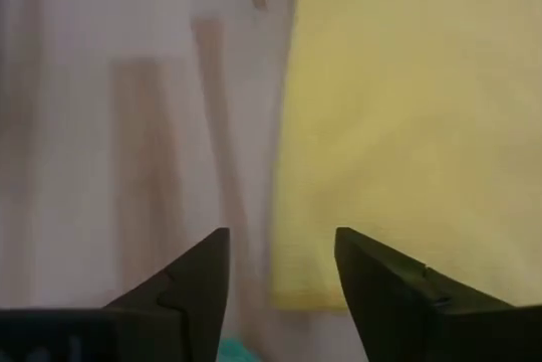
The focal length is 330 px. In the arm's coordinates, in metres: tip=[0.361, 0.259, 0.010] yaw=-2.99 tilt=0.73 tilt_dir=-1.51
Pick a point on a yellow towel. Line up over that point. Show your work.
Yellow towel: pixel (426, 142)
Where the gripper would land: (273, 250)
Gap right in the picture ≈ 0.077 m
Gap up in the picture ≈ 0.053 m
Picture right, in the arm's axes = (cos(yaw), sin(yaw)) = (cos(-2.99), sin(-2.99)) = (-0.989, -0.151)
Picture up, in the arm's axes = (-sin(yaw), cos(yaw)) = (0.151, -0.989)
Move = gap right × picture right + gap up × picture up = 0.077 × (-0.989, -0.151) + 0.053 × (0.151, -0.989) = (-0.068, -0.064) m
Target = tip + move = (0.361, 0.259) + (-0.068, -0.064) = (0.293, 0.195) m
Length of the move = √((-0.068)² + (-0.064)²) = 0.093 m
Lined up already (within 0.02 m)? 0.093 ≥ 0.02, so no
